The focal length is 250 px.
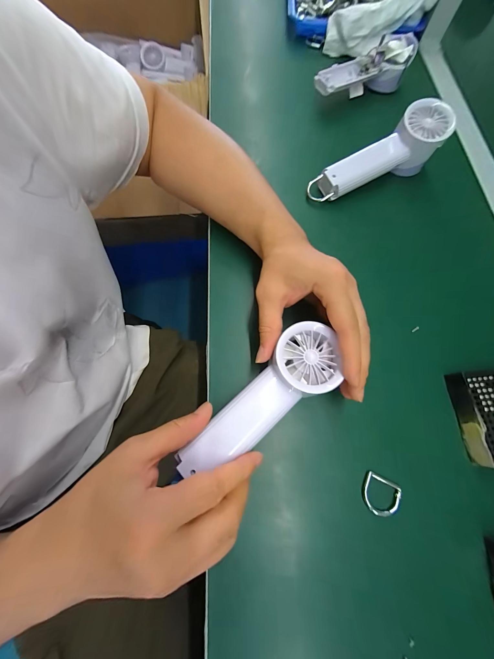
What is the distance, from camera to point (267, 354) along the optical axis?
23.2cm

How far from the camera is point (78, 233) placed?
0.858 feet

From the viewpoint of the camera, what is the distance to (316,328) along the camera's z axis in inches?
8.97

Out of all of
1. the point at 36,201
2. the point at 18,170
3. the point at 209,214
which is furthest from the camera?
the point at 209,214

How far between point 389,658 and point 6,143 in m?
0.480

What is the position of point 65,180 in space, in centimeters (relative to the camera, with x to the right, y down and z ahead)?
(-16.3, -13.4, 22.8)

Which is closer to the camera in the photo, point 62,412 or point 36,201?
point 36,201

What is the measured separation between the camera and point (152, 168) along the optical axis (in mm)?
336

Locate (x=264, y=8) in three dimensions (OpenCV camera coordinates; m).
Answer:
(0.038, -0.679, 0.536)

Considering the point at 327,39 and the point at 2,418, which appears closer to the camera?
the point at 2,418

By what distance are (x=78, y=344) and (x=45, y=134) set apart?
20.7cm

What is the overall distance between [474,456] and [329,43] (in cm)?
66.9

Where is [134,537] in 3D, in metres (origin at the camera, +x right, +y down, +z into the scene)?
(-0.062, 0.115, 0.141)

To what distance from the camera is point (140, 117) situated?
267 millimetres

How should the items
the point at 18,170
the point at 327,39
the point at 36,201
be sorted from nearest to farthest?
the point at 18,170 < the point at 36,201 < the point at 327,39

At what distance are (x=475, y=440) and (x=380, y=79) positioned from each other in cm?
54.3

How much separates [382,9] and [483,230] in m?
0.423

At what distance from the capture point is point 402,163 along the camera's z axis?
0.353 metres

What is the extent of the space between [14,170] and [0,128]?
26mm

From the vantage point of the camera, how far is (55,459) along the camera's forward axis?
0.288m

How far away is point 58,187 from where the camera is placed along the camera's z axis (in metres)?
0.223

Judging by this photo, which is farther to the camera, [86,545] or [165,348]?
[165,348]

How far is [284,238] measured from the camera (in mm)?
253
